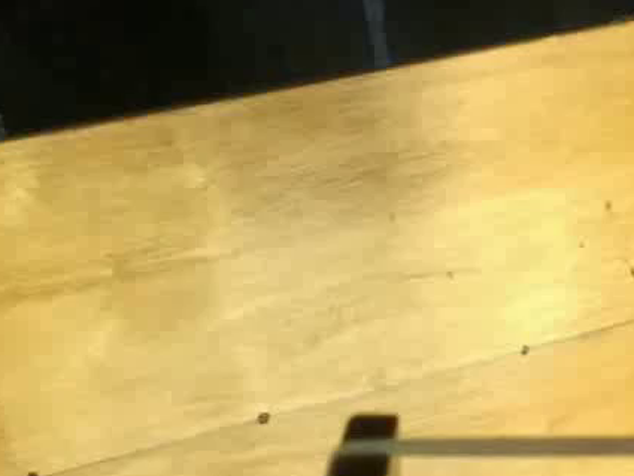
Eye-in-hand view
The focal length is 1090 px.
Point x=355, y=55 is at a depth of 132.7cm.
Point x=49, y=232 is at a depth of 48.8cm.
Point x=44, y=327 is at a depth of 49.5cm.
Point x=173, y=49 is at a depth of 130.6cm.
Point x=442, y=72 is at a depth of 49.5cm.
